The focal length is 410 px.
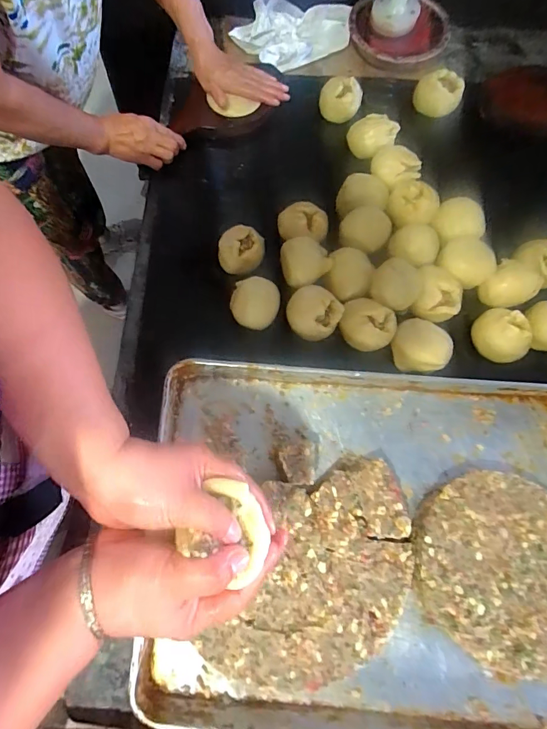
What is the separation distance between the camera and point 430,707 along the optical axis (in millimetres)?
560

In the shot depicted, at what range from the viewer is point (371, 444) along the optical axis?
2.020 ft

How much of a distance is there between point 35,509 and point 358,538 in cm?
36.3

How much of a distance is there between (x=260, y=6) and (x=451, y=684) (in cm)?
110.4

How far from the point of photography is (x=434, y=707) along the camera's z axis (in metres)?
0.561

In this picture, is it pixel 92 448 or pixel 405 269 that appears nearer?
pixel 92 448

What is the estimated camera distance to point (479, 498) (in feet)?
1.851

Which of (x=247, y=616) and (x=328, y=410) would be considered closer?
(x=247, y=616)

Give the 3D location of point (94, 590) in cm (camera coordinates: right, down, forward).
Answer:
(-12.7, 15.2, 28.9)

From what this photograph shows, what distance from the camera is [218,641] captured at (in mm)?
488

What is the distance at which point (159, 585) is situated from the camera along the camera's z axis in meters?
0.294

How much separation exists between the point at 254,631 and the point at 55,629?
28.4 cm

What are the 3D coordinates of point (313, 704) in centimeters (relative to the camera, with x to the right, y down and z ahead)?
(3.6, 38.2, 53.8)

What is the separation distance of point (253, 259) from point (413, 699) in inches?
23.01

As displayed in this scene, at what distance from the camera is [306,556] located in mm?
521

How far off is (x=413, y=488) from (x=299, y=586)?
20.8 centimetres

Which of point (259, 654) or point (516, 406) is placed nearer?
point (259, 654)

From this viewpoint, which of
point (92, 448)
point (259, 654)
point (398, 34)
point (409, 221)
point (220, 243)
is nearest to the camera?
point (92, 448)

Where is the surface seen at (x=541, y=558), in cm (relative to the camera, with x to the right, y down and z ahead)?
(30.1, 21.4, 55.6)

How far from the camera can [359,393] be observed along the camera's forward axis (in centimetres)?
61.8

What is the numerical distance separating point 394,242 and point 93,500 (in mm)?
556

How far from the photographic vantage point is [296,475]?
1.770 feet

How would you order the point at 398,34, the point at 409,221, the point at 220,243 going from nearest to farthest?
the point at 220,243, the point at 409,221, the point at 398,34
